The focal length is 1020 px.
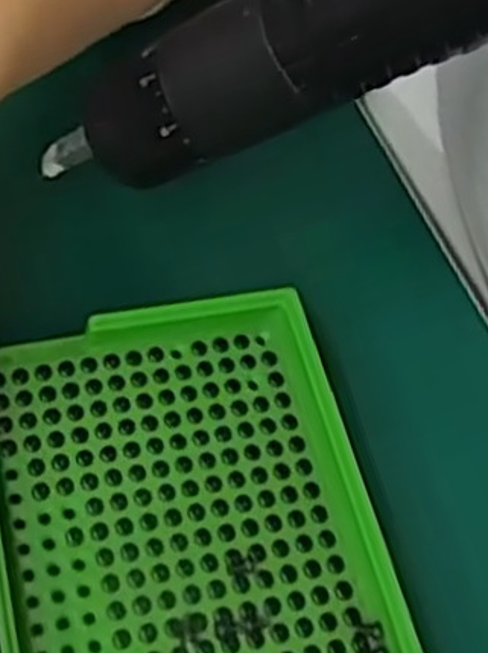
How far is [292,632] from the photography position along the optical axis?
24.8 centimetres

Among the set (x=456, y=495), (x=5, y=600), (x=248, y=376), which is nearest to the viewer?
(x=5, y=600)

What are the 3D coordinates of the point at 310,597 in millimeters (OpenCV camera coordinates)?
(15, 62, 252)

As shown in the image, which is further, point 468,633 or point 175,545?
point 468,633

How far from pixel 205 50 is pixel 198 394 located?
0.291 ft

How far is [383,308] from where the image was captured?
1.018 feet

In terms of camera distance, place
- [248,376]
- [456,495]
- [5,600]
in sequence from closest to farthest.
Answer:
[5,600], [248,376], [456,495]

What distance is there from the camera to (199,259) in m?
0.304

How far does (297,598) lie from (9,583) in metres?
0.067

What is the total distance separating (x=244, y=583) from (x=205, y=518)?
0.017 m

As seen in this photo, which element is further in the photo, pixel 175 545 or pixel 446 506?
pixel 446 506

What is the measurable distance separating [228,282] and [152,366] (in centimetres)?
4.7

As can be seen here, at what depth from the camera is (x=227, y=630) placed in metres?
0.244

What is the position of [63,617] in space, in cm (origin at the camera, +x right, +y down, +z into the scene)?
(-4.1, 6.5, 23.8)

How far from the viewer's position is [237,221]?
304mm

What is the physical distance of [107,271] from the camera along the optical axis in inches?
11.79

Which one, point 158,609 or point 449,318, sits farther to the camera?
point 449,318

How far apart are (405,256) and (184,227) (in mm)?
66

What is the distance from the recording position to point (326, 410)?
10.77 inches

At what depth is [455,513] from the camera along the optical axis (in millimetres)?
300

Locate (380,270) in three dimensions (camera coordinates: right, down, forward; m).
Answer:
(0.040, -0.017, 0.310)

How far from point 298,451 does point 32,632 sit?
0.257 ft

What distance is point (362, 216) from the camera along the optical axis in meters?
0.308
